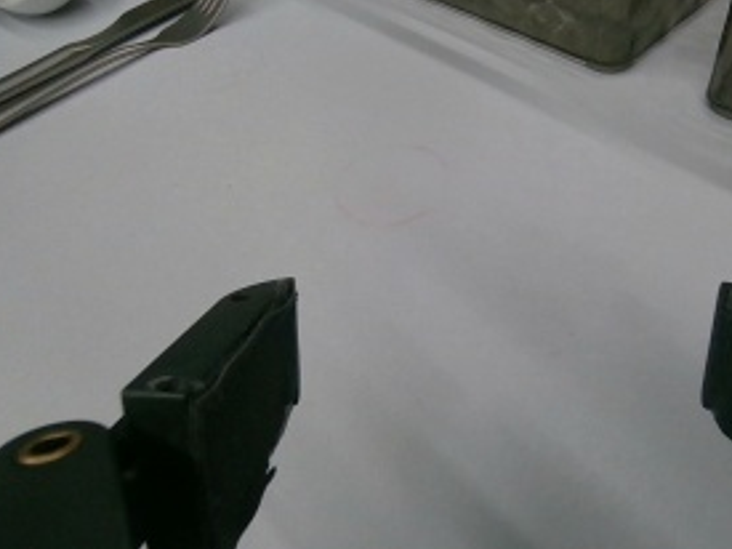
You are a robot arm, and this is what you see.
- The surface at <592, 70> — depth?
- about 8.4 in
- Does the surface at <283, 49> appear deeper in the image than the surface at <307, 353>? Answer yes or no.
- yes
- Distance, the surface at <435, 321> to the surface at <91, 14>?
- about 11.1 in
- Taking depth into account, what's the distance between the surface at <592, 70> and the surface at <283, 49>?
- about 5.4 in
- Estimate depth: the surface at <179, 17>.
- about 12.1 in
